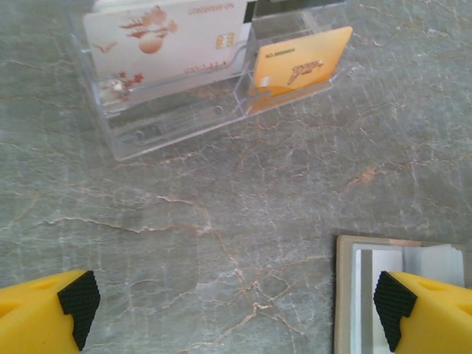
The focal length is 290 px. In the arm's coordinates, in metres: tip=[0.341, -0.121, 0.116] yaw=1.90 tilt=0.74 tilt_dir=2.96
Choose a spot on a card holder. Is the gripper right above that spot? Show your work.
Card holder: at (143, 118)
Going straight down, the gripper lands at: (171, 257)
Gap right in the picture ≈ -0.021 m
Gap up in the picture ≈ 0.093 m
Picture right, in the arm's axes = (cos(yaw), sin(yaw)) = (cos(1.90), sin(1.90)) = (-0.323, 0.946)
Picture up, in the arm's axes = (-sin(yaw), cos(yaw)) = (-0.946, -0.323)
Move = gap right * picture right + gap up * picture up = -0.021 * (-0.323, 0.946) + 0.093 * (-0.946, -0.323) = (-0.081, -0.050) m
Target = tip + move = (0.341, -0.121) + (-0.081, -0.050) = (0.260, -0.171) m
Distance to move = sqrt((-0.081)^2 + (-0.050)^2) = 0.095 m
Lined up (within 0.02 m)? 0.095 >= 0.02, so no
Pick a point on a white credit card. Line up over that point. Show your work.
White credit card: at (161, 40)
Going straight down, the gripper lands at: (171, 257)
Gap right in the picture ≈ -0.020 m
Gap up in the picture ≈ 0.115 m
Picture right, in the arm's axes = (cos(yaw), sin(yaw)) = (cos(1.90), sin(1.90)) = (-0.323, 0.946)
Picture up, in the arm's axes = (-sin(yaw), cos(yaw)) = (-0.946, -0.323)
Move = gap right * picture right + gap up * picture up = -0.020 * (-0.323, 0.946) + 0.115 * (-0.946, -0.323) = (-0.102, -0.056) m
Target = tip + move = (0.341, -0.121) + (-0.102, -0.056) = (0.239, -0.177) m
Distance to move = sqrt((-0.102)^2 + (-0.056)^2) = 0.116 m
Lined up to begin with (within 0.02 m)? 0.116 >= 0.02, so no
